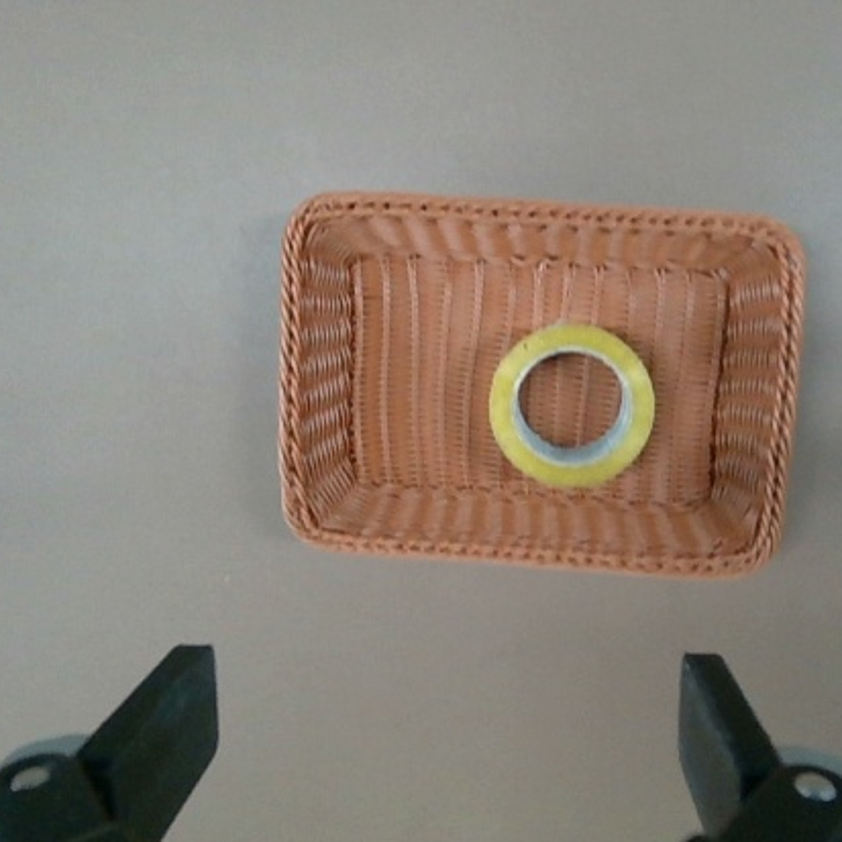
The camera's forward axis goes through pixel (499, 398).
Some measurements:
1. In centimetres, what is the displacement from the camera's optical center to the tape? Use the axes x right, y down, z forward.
[5.9, 4.6, 54.2]
